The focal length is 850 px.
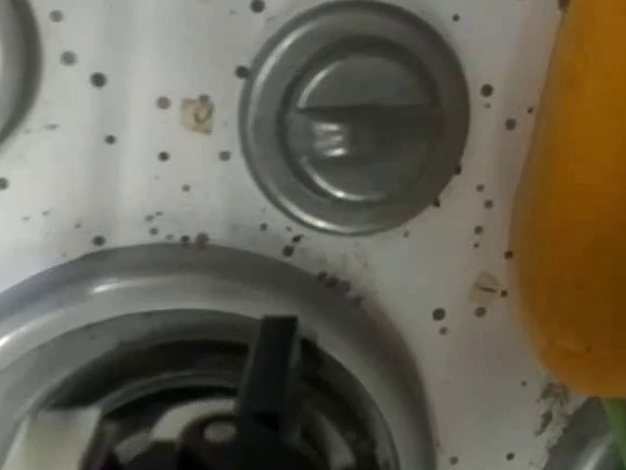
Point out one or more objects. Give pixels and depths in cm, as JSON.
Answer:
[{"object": "carrot plush toy", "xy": [610, 155], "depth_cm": 19.7}]

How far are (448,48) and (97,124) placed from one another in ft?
0.275

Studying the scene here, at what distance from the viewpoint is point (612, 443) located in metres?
0.231

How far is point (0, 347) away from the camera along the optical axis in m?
0.199

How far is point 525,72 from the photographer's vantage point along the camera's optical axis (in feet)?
0.697

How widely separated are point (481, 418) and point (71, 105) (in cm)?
13.7

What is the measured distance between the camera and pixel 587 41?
0.198 m

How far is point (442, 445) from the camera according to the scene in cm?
23.9

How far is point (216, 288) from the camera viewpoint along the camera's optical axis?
20.6 centimetres

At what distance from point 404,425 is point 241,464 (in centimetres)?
12.7

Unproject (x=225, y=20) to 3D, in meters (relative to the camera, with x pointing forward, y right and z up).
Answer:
(0.197, -0.020, 0.049)

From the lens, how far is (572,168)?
0.655ft

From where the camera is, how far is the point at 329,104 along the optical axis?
0.664 ft

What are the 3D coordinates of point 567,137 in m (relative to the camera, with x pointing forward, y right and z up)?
(0.200, 0.061, 0.024)

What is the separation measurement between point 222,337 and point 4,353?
0.049 metres
